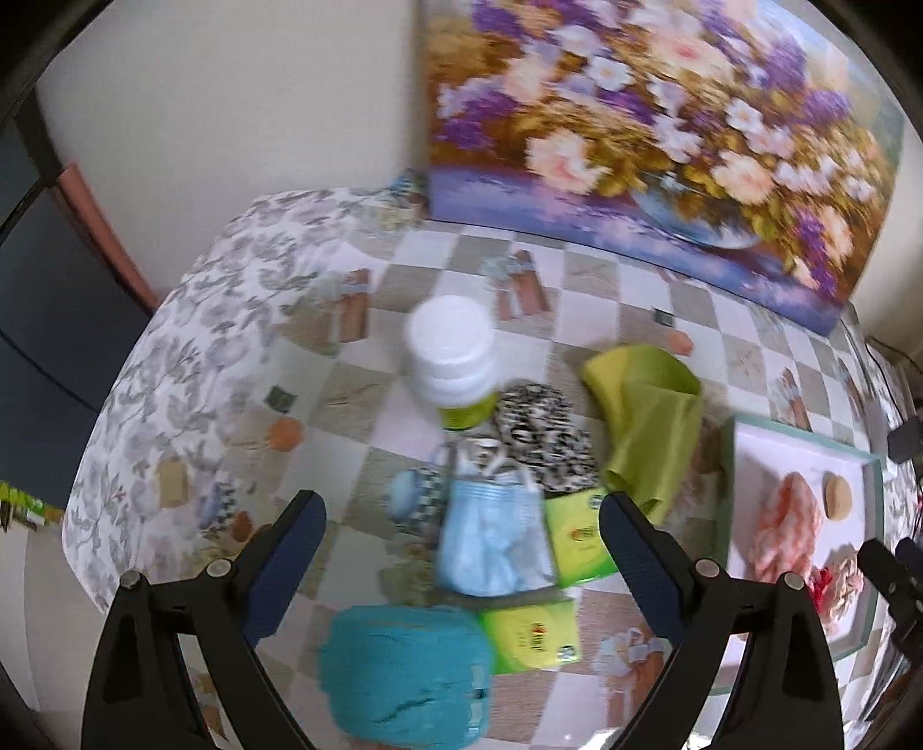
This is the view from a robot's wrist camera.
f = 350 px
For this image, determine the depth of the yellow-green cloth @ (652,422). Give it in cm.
21.8
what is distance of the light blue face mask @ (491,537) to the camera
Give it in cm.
22.0
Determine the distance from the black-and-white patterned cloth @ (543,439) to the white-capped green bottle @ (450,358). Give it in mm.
91
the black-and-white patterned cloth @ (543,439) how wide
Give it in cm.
5.1
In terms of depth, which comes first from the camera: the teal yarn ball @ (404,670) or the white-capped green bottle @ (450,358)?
teal yarn ball
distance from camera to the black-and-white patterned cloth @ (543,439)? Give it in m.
0.234
